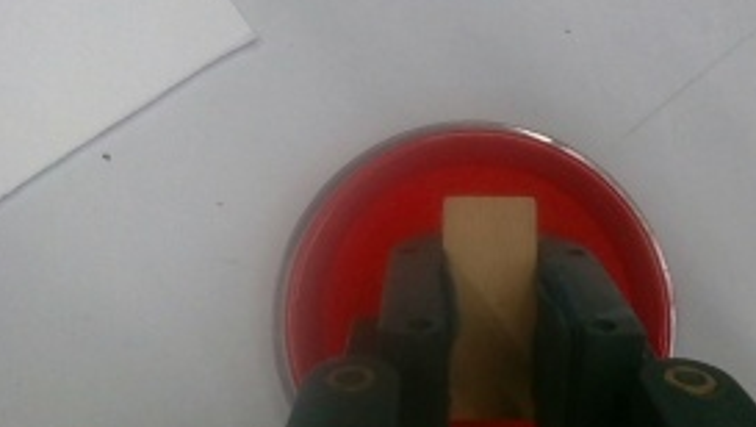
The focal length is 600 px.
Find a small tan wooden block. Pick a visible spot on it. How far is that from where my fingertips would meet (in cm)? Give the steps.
Where the fingertips would meet: pixel (484, 303), depth ~ 11.2 cm
Small tan wooden block: pixel (488, 223), depth ~ 9.3 cm
Ahead = object depth - fingertip depth = 9.3 - 11.2 = -1.9 cm
Right of the fingertips ~ -0.1 cm
Down from the fingertips ~ -1.4 cm
Distance = sqrt(ahead**2 + right**2 + down**2) = sqrt((-1.9)**2 + (-0.1)**2 + (-1.4)**2) = 2.4 cm
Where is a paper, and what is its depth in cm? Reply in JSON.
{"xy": [23, 34], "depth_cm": 13.2}
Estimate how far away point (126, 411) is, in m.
0.123
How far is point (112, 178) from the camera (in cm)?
12.9
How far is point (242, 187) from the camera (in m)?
0.131
